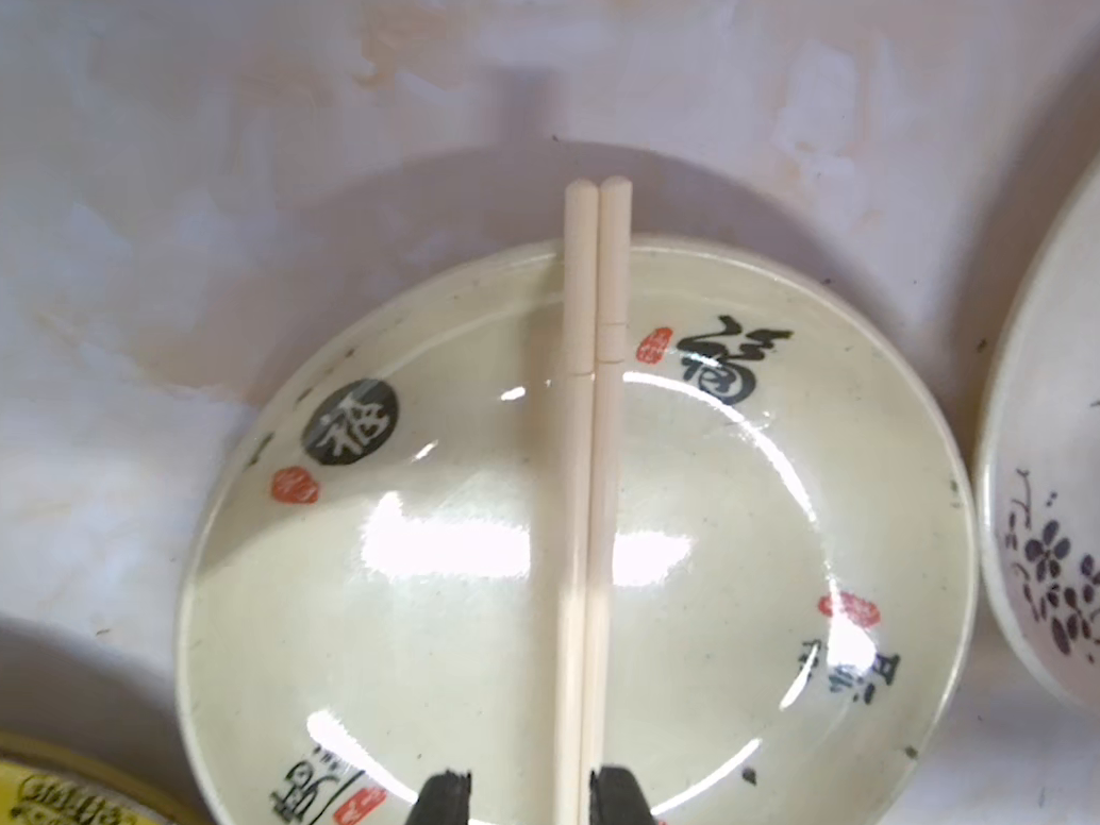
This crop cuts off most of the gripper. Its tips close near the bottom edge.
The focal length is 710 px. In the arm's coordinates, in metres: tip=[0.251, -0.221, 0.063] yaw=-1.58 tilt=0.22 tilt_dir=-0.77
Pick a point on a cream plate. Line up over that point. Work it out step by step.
Cream plate: pixel (368, 605)
Going straight down, the gripper lands at: (482, 598)
Error right in the image ≈ -0.023 m
Error up in the image ≈ 0.001 m
Image right, in the arm's axes = (cos(yaw), sin(yaw)) = (cos(-1.58), sin(-1.58)) = (-0.009, -1.000)
Image up, in the arm's axes = (-sin(yaw), cos(yaw)) = (1.000, -0.009)
Move = error right × image right + error up × image up = -0.023 × (-0.009, -1.000) + 0.001 × (1.000, -0.009) = (0.001, 0.023) m
Goal = tip + move = (0.251, -0.221) + (0.001, 0.023) = (0.252, -0.198) m
Length of the move = √(0.001² + 0.023²) = 0.023 m
Lined up to begin with (within 0.02 m)? 0.023 ≥ 0.02, so no
